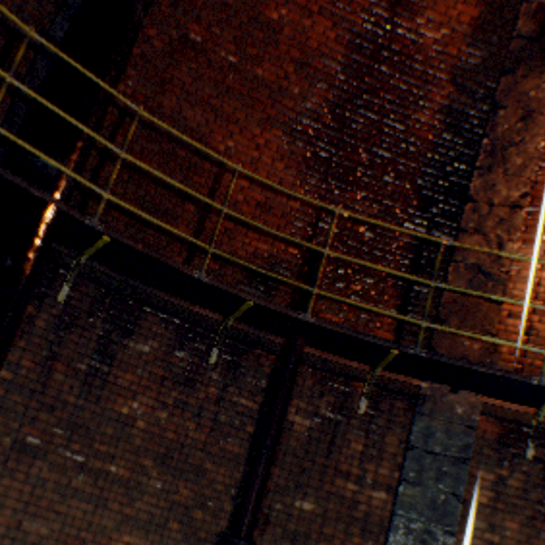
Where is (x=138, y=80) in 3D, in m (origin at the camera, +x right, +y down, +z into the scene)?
(-1.58, -2.16, 7.23)

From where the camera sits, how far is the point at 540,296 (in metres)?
7.79

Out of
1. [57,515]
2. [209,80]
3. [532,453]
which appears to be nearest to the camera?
[57,515]

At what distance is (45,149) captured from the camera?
5.52 m

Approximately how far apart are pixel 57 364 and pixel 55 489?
1318 mm

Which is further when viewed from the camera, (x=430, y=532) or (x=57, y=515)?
(x=430, y=532)

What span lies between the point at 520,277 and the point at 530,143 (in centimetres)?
156

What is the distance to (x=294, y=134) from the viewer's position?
315 inches

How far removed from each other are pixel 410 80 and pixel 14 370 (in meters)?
5.84

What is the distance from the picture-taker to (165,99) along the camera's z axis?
7389 millimetres

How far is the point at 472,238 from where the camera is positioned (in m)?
7.86

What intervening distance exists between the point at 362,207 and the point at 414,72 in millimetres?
1745

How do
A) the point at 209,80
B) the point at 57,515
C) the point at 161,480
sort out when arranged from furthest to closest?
the point at 209,80, the point at 161,480, the point at 57,515

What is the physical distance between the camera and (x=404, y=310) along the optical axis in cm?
783

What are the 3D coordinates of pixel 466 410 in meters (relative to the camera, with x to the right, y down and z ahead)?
(2.16, 1.61, 7.20)

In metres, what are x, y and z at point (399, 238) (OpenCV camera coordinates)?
(1.52, -0.37, 8.03)

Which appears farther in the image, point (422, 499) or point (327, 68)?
point (327, 68)

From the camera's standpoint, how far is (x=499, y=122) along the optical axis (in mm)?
7985

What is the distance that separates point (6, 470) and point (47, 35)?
452cm

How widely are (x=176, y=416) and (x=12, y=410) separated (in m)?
1.80

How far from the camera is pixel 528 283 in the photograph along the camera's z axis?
25.7ft

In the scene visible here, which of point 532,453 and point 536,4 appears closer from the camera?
point 532,453

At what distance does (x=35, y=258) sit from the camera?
5319 millimetres
